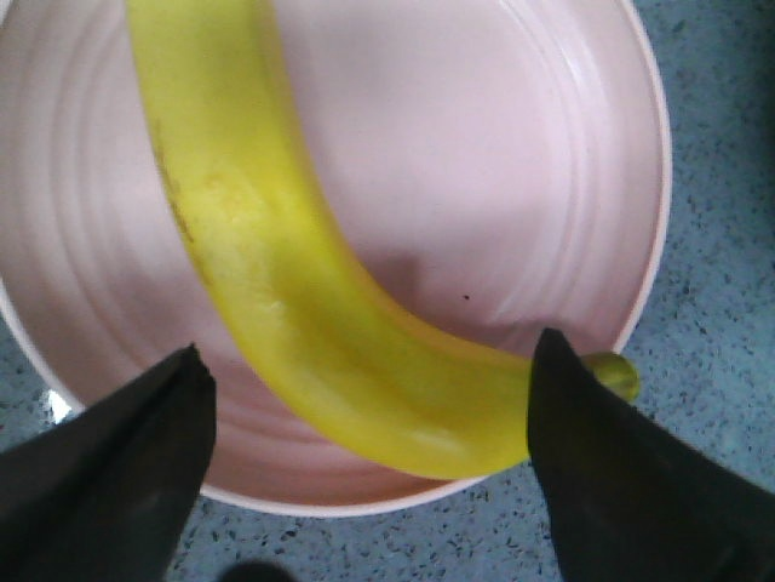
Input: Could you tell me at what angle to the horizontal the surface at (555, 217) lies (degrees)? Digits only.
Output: 5
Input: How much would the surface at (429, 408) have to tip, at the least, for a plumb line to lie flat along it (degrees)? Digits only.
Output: 84
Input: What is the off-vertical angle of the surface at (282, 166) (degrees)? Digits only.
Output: 61
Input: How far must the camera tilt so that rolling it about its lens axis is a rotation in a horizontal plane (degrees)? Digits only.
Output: 11
